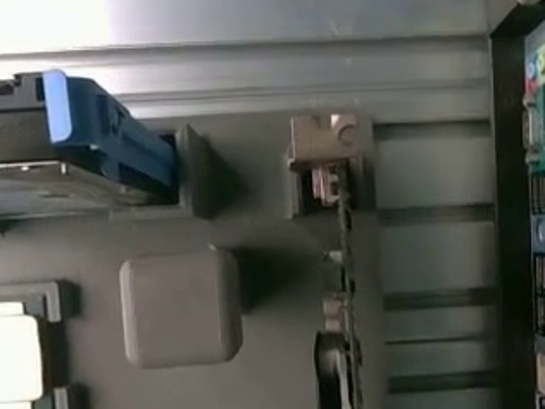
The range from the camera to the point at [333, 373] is 237 mm.
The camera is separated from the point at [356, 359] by 240 mm.
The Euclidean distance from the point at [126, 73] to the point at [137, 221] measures 70 mm.
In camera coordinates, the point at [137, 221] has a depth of 316 mm.
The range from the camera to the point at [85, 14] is 331 mm.
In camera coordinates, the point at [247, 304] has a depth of 313 mm.
